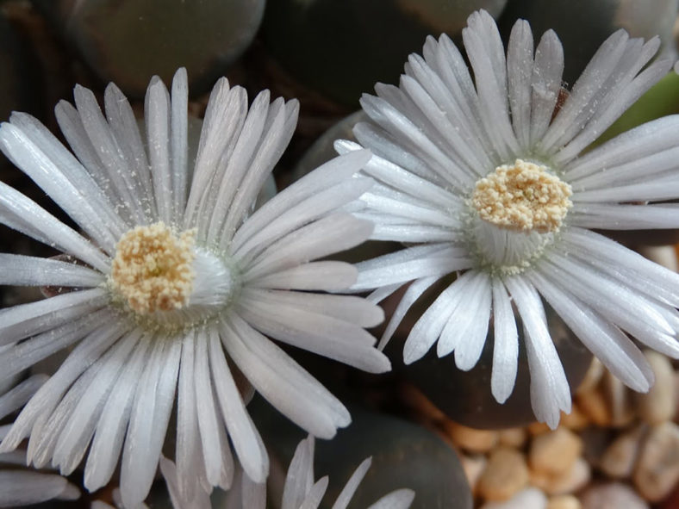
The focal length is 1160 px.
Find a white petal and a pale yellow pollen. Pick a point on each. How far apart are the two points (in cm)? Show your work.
White petal: at (237, 414), depth ≈ 8.4 cm
Pale yellow pollen: at (522, 198), depth ≈ 9.3 cm
Difference across the image ≈ 2.8 cm
Depth difference = 9.3 - 8.4 = 0.9 cm
Straight-line distance = sqrt(difference across the image^2 + depth difference^2) = sqrt(2.8^2 + 0.9^2) = 2.9 cm
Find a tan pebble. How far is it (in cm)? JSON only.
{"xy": [659, 392], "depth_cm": 12.9}
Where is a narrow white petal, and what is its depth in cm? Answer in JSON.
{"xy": [187, 425], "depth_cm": 8.6}
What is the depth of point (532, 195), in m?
0.093
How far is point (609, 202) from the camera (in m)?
0.096
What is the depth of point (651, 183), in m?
0.092
